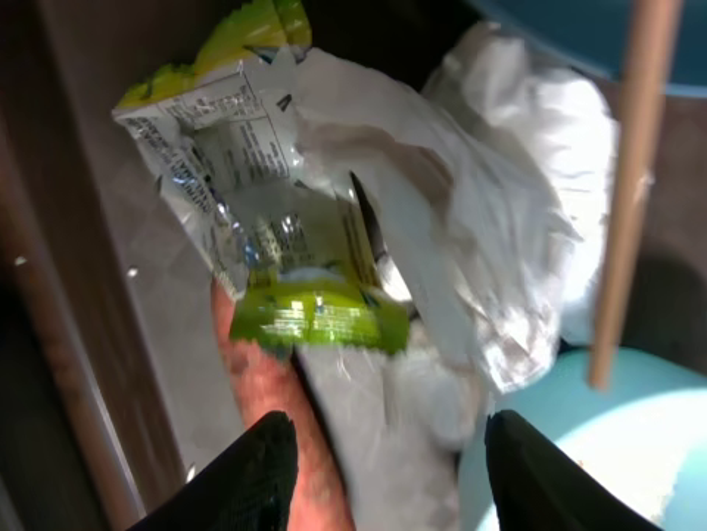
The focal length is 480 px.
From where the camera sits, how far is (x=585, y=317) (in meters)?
0.153

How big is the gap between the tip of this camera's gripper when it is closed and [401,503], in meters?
0.112

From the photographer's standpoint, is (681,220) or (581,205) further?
(681,220)

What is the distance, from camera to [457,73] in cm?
11.8

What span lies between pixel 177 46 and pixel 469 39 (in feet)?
0.245

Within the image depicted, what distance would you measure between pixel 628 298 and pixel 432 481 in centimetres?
10.2

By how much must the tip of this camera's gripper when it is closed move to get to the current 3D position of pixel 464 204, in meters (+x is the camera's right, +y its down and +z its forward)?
(0.018, -0.047, 0.005)

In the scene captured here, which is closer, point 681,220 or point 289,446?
point 289,446

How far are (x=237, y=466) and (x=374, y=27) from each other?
0.113 m

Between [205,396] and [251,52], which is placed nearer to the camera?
[251,52]

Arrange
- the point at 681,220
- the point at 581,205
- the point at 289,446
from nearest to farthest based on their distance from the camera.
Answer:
the point at 289,446, the point at 581,205, the point at 681,220

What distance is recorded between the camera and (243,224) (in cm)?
14.1

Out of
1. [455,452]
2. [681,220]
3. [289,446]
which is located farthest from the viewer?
[455,452]

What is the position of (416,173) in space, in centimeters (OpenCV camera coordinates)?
(1.3, -1.9, 10.1)

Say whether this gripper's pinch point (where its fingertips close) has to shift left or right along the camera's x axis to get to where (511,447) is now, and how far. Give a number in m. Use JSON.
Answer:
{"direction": "right", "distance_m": 0.020}

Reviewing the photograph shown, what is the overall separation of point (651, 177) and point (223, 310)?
143 mm

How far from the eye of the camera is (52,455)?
5.99 inches

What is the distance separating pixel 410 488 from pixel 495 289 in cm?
11.6

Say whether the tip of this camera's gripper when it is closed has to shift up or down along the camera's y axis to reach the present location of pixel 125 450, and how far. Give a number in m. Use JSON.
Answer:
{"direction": "down", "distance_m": 0.025}

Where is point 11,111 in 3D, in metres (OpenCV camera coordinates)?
(-0.086, -0.039, 0.126)

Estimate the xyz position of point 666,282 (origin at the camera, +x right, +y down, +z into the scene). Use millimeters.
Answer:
(114, 6, 165)

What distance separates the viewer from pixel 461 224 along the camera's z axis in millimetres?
102

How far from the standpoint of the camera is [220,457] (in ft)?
0.244

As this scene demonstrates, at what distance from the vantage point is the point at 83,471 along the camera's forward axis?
0.560ft

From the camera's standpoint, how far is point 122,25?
0.124 m

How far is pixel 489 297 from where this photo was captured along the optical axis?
4.18 inches
